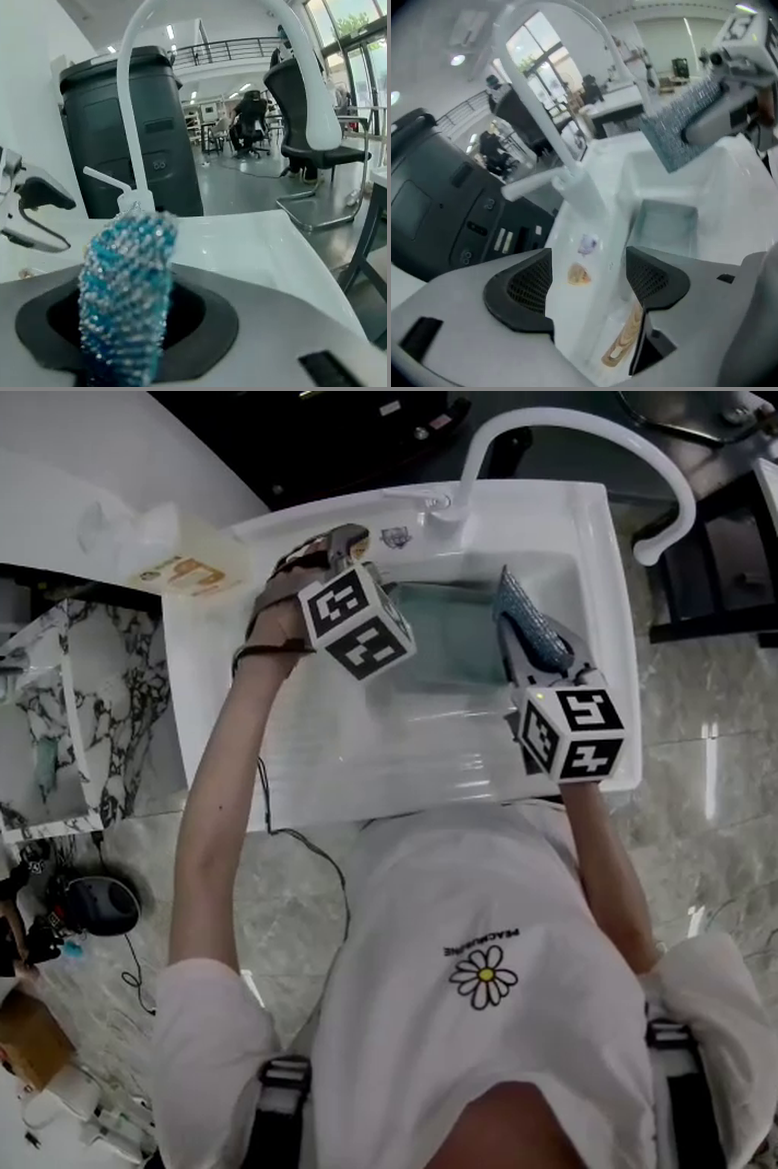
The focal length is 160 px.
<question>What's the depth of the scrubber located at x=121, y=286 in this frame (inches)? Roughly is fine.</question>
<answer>2 in</answer>
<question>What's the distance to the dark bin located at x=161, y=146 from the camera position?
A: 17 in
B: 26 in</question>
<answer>B: 26 in</answer>
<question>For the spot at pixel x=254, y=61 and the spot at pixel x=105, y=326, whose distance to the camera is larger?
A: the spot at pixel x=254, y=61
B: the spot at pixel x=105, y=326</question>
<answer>A: the spot at pixel x=254, y=61</answer>
